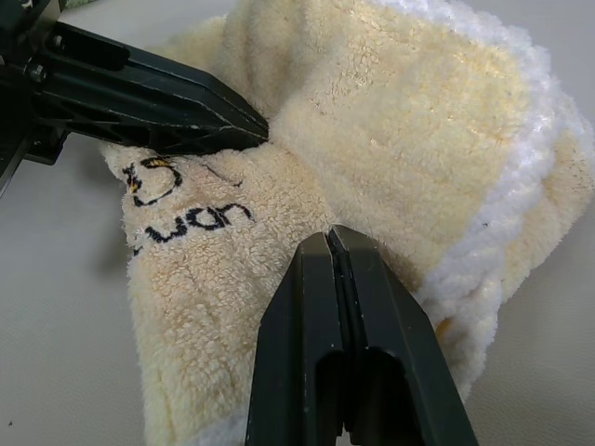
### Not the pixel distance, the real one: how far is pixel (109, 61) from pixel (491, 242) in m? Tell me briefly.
Measured in 3D, the distance from pixel (109, 61) to pixel (491, 242) is 0.119 m.

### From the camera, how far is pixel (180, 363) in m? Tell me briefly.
The z-distance from the camera to pixel (180, 363) is 0.070 m.

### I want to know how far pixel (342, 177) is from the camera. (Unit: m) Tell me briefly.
The distance between the lens and pixel (342, 177) is 0.100 m.

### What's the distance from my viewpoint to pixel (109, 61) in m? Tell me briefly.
In this image, the depth of pixel (109, 61) is roughly 0.115 m.

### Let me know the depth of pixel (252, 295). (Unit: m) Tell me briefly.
From the lens, pixel (252, 295) is about 0.083 m away.

